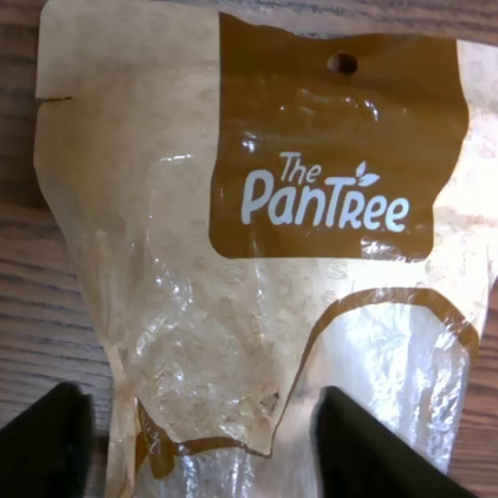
**Question:** Move the end effector until it points at the snack packet — how far in each direction, sideways and vertical?
**Answer:** 2.7 cm to the right and 3.8 cm up

**Question:** Report the distance the snack packet lies ahead of the fingertips along the gripper's heading.
**Answer:** 3.9 cm

